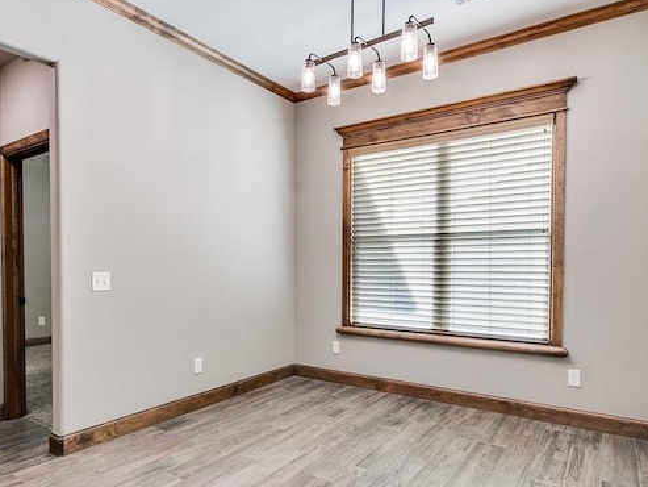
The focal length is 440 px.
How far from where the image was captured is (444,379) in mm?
3718

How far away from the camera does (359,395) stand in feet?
12.9

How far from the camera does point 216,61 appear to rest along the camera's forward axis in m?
3.84

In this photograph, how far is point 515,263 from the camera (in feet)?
11.4

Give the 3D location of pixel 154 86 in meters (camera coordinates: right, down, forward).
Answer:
(-1.27, -1.17, 3.34)

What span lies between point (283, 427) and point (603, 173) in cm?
293

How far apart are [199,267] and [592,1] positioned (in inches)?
136

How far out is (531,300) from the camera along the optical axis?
3393 millimetres

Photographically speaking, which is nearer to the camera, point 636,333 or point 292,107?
point 636,333

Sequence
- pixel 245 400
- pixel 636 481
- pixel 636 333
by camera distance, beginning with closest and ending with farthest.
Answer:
pixel 636 481, pixel 636 333, pixel 245 400

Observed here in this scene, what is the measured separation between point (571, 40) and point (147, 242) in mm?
3446

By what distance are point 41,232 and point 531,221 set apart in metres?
6.90

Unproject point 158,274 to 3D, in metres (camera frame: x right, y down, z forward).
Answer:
(-1.25, 0.24, 3.31)

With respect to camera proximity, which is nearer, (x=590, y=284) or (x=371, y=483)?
(x=371, y=483)

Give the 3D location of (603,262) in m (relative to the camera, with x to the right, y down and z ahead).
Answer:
(1.98, 0.14, 3.09)

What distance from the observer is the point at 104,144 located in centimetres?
299

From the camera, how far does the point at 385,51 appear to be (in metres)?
3.79

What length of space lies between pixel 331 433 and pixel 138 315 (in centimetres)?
164

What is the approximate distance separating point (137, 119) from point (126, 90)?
0.20 meters

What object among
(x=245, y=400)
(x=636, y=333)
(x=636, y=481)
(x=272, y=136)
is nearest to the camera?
(x=636, y=481)

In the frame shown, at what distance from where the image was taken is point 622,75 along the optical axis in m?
3.10

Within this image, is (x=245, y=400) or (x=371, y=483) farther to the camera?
(x=245, y=400)

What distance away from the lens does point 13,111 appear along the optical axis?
3493 mm
